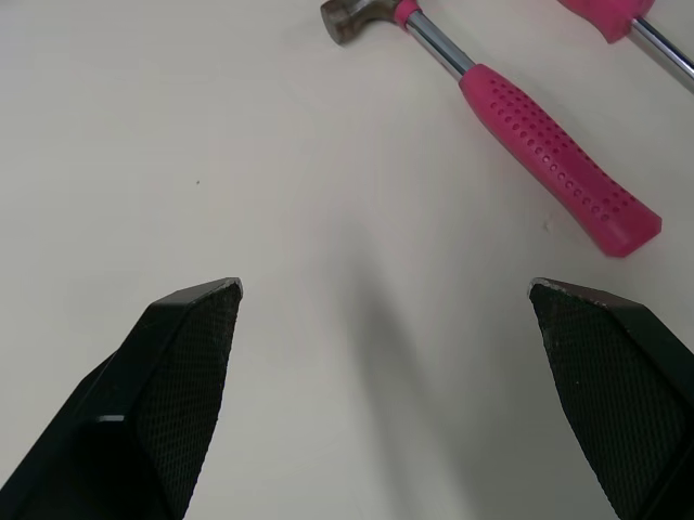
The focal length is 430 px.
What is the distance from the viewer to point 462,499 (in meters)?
0.13

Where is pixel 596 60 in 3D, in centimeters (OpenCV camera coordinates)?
(10.7, -8.6, 17.9)

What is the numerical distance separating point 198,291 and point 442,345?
9.6 cm

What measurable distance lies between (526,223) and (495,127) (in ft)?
0.14

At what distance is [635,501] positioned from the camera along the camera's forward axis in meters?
0.06

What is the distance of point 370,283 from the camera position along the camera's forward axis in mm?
164

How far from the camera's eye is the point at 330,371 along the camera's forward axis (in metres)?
0.15

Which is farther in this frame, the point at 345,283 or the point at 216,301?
the point at 345,283

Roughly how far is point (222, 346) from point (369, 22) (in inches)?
7.13

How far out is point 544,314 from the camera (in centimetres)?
9.1

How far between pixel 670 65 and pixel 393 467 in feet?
0.64

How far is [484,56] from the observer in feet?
0.61

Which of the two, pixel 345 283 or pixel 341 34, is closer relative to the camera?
pixel 345 283

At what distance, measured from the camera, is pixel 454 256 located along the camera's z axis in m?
0.16

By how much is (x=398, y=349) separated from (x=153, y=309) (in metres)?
0.10

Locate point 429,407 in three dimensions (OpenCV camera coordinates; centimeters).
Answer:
(2.8, 5.1, 14.5)

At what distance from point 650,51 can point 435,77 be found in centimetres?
9.0

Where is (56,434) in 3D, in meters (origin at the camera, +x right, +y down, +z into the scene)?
(-0.037, 0.022, 0.054)

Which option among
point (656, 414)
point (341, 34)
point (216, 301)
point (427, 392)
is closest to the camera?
point (656, 414)

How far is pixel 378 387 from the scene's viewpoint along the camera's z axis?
0.15 meters

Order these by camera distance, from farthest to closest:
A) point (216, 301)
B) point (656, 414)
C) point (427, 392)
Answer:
point (427, 392) > point (216, 301) > point (656, 414)

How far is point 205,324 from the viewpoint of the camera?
7.7 centimetres
